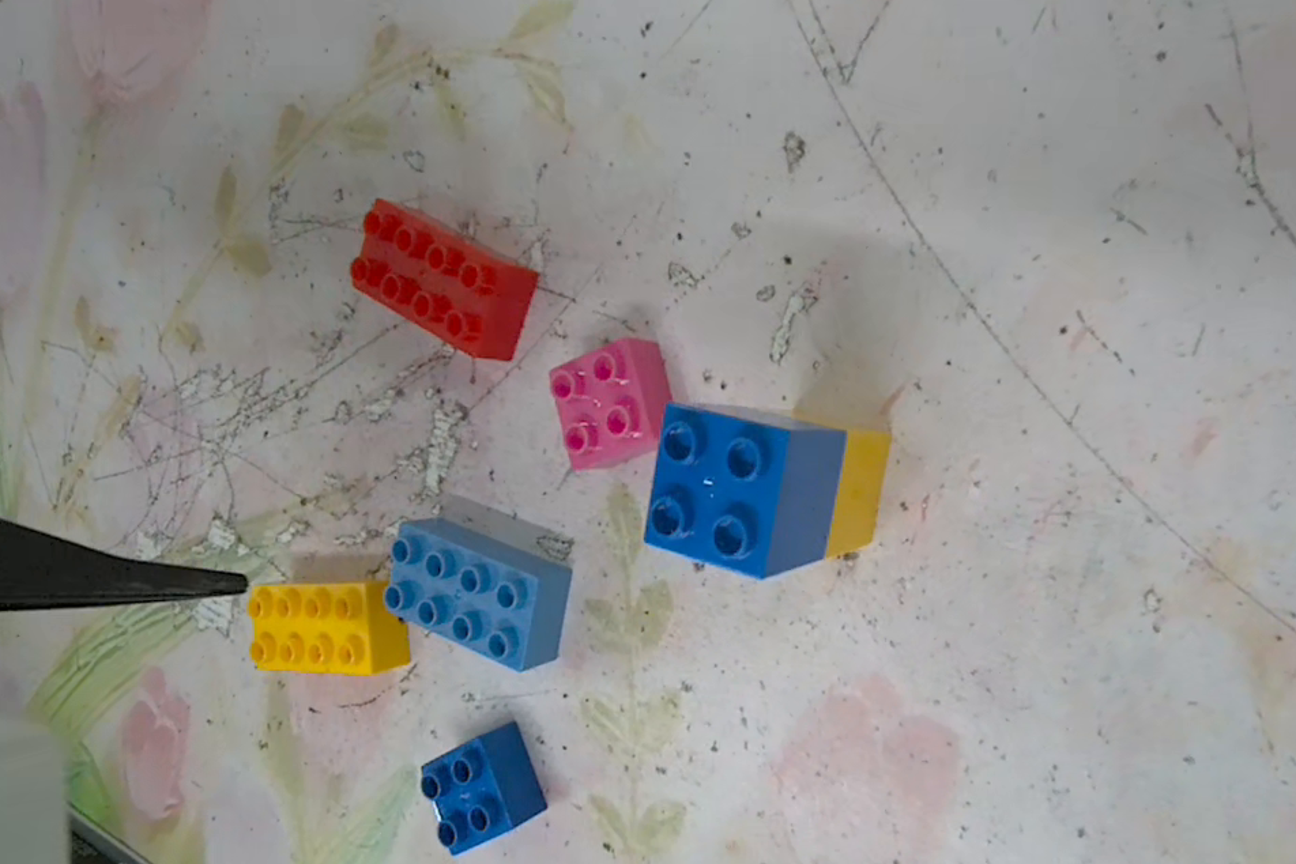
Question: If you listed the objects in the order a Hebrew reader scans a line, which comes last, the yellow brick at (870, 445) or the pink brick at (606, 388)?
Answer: The pink brick.

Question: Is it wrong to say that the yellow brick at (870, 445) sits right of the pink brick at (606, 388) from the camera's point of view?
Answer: No.

